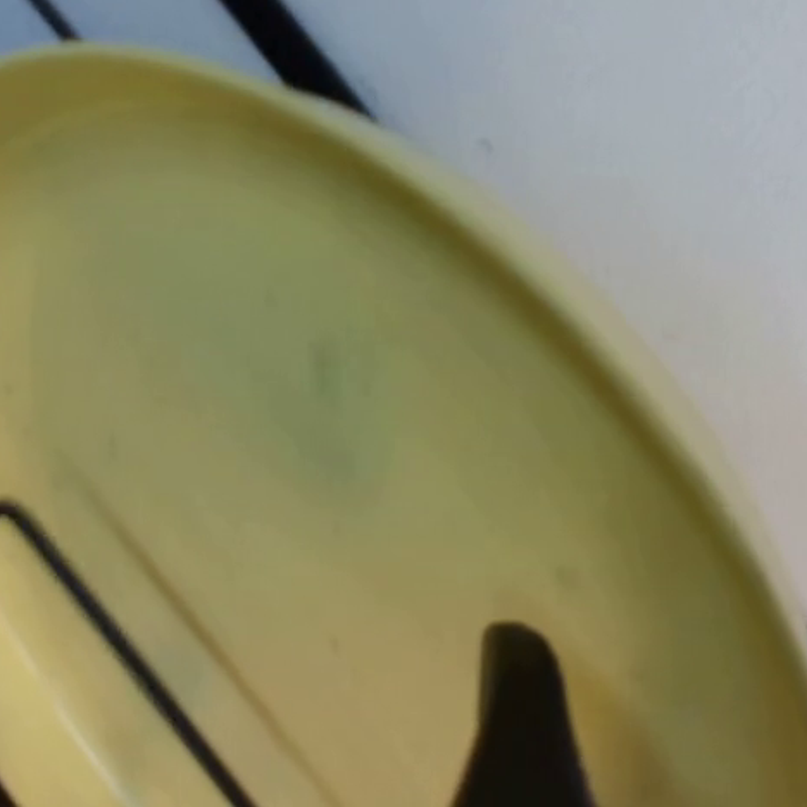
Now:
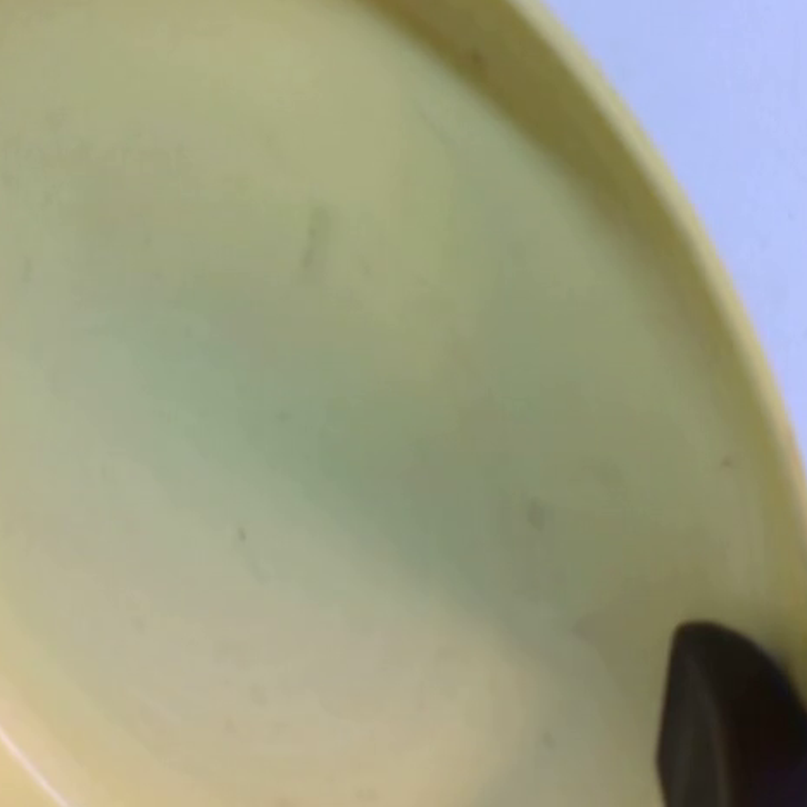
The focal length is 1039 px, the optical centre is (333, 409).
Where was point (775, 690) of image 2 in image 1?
on the gripper
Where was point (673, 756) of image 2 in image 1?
on the gripper
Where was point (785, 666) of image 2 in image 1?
on the gripper
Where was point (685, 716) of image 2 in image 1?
on the gripper
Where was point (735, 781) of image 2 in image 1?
on the gripper
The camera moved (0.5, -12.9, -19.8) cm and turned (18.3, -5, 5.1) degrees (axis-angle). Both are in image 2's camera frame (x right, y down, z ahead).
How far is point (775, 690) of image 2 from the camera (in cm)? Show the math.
In image 1: it moves with the camera, so can't triangulate
Depth: about 9.6 cm
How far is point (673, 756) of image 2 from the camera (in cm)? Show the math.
In image 1: it moves with the camera, so can't triangulate
Depth: about 11.2 cm
